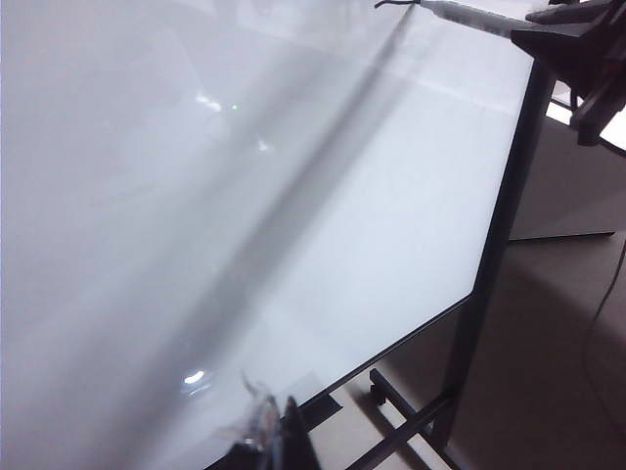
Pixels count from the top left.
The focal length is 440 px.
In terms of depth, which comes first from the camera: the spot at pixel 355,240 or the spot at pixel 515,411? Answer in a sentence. In this photo, of the spot at pixel 355,240 and the spot at pixel 515,411, the one closer to the camera is the spot at pixel 355,240.
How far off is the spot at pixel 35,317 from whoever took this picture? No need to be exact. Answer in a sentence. The depth of the spot at pixel 35,317 is 32 centimetres.
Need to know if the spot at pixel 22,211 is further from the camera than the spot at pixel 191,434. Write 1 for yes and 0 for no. 0
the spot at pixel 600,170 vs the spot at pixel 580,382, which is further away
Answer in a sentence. Between the spot at pixel 580,382 and the spot at pixel 600,170, the one that lies farther from the camera is the spot at pixel 600,170.
